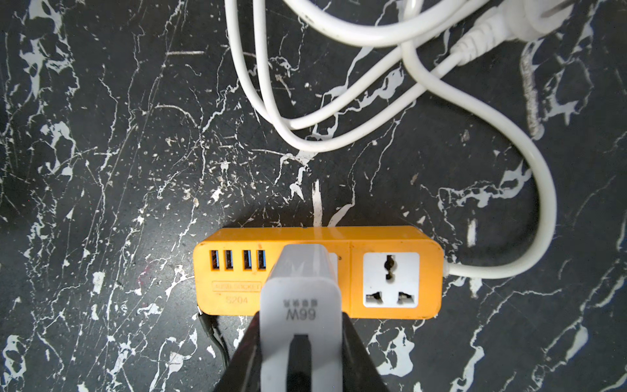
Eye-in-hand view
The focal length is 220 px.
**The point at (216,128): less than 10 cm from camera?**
No

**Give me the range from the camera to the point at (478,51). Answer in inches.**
It's about 5.3 in away.

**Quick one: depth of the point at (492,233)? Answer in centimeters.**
15.9 cm or so.

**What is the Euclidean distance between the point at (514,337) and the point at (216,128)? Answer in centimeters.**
Just about 27.1 cm.

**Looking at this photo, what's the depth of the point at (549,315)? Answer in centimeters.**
That's 16.4 cm.

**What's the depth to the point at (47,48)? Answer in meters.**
Close to 0.163 m.

